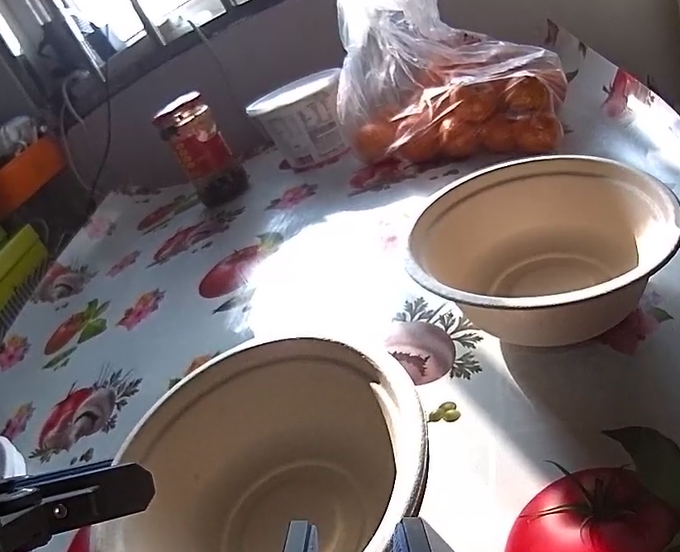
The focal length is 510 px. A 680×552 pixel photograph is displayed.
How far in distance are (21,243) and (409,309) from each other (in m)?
0.742

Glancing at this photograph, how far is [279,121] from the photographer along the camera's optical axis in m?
0.537

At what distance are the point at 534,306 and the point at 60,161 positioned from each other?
0.936 meters

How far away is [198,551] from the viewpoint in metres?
0.176

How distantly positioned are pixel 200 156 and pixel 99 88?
40.6 cm

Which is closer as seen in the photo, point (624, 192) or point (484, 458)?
point (484, 458)

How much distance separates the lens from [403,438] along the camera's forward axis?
0.144 metres

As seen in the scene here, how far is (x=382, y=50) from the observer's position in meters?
0.447

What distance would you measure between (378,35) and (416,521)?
433mm

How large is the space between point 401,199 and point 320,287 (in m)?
0.113

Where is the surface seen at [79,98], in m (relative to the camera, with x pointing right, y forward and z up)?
(-0.468, 0.817, 0.355)

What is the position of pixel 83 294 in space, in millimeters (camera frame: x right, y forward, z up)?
(-327, 595, -9)

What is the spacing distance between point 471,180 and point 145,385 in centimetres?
25.7

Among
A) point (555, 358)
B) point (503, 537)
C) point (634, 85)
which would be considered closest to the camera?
point (503, 537)

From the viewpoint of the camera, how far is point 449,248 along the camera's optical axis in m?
0.255

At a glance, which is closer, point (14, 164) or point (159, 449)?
point (159, 449)

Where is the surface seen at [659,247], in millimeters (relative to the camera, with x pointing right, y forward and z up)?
(131, 183, 19)

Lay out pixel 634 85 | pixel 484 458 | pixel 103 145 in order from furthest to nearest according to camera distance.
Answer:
pixel 103 145 → pixel 634 85 → pixel 484 458

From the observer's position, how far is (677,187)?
274 mm

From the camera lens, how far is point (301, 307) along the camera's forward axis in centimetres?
33.3

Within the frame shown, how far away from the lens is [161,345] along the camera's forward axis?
1.236 ft

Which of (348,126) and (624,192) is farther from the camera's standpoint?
(348,126)

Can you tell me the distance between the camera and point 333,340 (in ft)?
0.613
